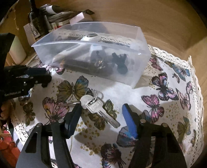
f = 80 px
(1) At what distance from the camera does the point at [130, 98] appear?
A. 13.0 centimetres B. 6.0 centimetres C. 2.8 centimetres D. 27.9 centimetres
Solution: A
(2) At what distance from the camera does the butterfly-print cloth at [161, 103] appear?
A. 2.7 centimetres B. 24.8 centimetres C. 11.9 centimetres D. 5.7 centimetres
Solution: C
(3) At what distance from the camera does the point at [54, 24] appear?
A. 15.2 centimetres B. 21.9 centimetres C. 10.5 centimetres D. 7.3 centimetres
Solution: B
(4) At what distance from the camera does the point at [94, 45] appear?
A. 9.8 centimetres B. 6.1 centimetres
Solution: A
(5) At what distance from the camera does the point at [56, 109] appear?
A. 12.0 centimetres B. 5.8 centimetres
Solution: A
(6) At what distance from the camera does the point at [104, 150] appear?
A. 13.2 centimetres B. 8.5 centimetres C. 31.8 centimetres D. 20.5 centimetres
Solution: B
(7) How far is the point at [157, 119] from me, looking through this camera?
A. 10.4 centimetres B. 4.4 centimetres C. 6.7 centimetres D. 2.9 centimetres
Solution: A
